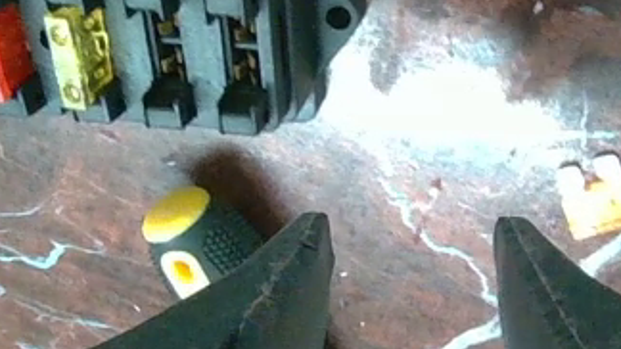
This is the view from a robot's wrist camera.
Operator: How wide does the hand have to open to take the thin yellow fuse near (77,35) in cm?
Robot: 1.0
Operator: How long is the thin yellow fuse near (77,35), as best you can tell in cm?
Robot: 1.8
